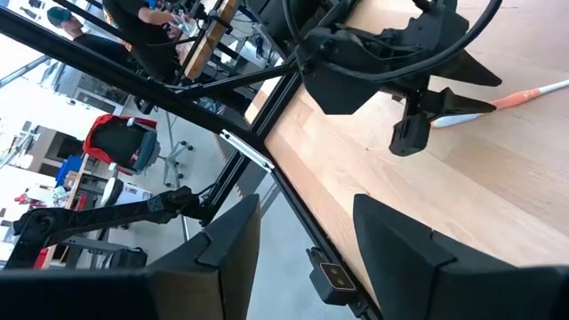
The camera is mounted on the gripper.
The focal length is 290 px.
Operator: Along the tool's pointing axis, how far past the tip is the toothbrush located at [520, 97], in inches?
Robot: 8.9
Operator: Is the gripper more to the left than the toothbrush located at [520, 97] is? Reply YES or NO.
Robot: YES
